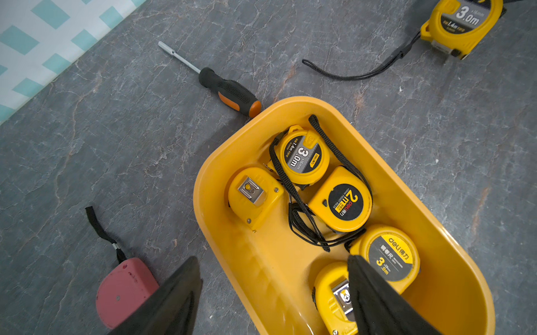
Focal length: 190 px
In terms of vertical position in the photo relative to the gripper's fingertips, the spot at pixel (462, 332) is further down.
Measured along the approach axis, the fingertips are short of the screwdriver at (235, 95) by 17.9 centimetres.
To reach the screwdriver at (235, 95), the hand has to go left.
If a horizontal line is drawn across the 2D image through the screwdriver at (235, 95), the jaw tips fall below it.
